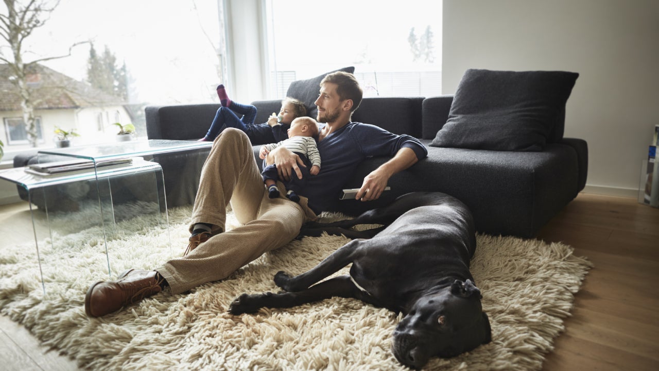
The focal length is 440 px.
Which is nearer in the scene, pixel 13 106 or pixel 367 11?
pixel 13 106

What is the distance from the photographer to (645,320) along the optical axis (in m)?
1.43

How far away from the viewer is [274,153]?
6.94ft

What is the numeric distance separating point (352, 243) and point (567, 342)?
714 mm

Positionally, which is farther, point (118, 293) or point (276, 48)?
point (276, 48)

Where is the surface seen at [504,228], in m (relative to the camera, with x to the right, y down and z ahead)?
(0.82, 0.20, 2.04)

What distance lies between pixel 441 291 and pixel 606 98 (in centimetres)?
264

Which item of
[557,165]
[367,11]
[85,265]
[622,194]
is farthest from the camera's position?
[367,11]

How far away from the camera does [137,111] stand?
14.1ft

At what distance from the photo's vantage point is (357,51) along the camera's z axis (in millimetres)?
4414

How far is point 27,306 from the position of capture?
60.7 inches

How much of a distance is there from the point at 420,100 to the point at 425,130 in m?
0.24

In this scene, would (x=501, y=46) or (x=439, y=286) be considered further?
(x=501, y=46)

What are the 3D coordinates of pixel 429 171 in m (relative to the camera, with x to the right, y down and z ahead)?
(0.50, -0.07, 2.17)

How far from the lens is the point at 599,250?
2.03 meters

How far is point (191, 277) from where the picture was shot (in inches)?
62.2

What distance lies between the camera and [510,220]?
202 centimetres

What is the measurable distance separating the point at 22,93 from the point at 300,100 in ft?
7.57

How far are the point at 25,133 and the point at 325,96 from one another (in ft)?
9.29

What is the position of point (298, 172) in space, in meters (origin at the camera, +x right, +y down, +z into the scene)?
(-0.14, -0.06, 2.04)

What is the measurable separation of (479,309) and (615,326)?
611 mm

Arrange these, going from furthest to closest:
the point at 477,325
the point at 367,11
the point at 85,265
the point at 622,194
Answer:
the point at 367,11 → the point at 622,194 → the point at 85,265 → the point at 477,325

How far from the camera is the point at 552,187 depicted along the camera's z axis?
6.95ft
